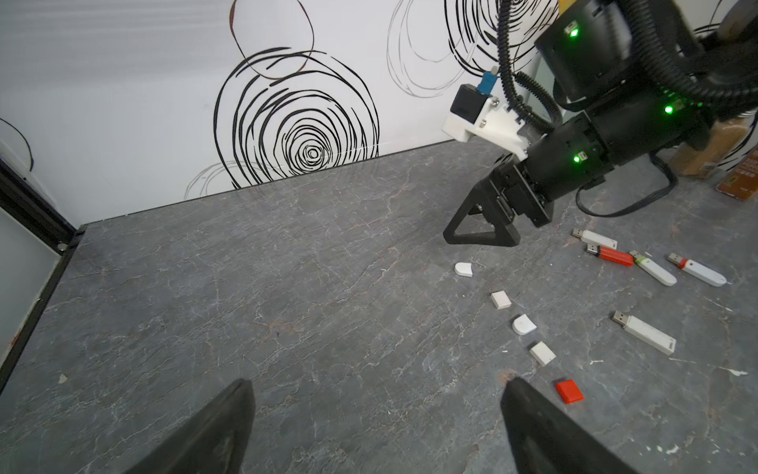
Question: How much farther forward along the approach axis is the small white usb drive at <648, 265> than the fingertips?
Answer: About 23.7 centimetres

Question: How far should you strafe to line up with the small white usb drive at <648, 265>?
Answer: 36.2 centimetres to the right

